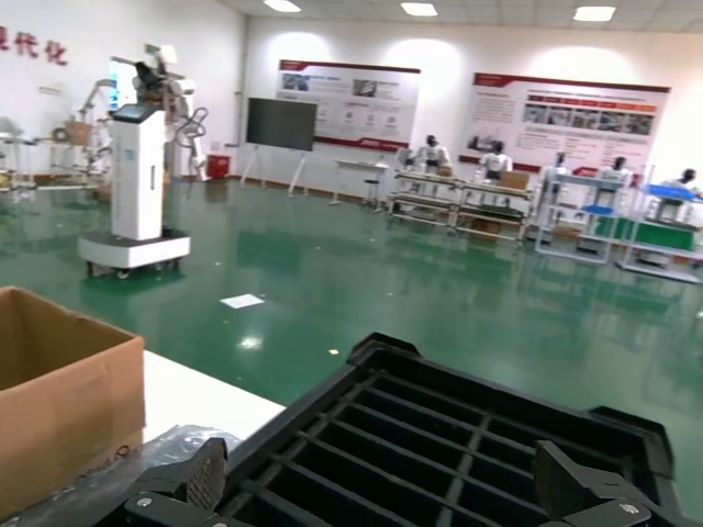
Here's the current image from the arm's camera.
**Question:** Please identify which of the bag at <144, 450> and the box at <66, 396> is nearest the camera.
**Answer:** box

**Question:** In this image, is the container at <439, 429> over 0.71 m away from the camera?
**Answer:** No

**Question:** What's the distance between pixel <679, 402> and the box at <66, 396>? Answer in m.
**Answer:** 3.14

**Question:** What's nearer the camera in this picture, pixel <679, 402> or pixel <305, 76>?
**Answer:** pixel <679, 402>

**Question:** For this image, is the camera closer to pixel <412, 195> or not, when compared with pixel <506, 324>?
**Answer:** No

